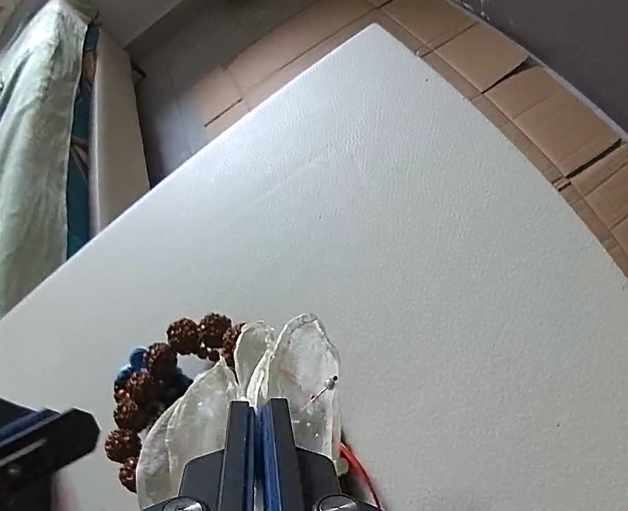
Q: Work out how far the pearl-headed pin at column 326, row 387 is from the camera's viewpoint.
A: 14.2 centimeters.
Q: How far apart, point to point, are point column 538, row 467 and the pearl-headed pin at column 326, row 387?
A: 8.8 centimeters.
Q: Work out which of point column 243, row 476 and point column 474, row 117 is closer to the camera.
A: Point column 243, row 476.
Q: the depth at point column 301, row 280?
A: 24.7 centimeters.
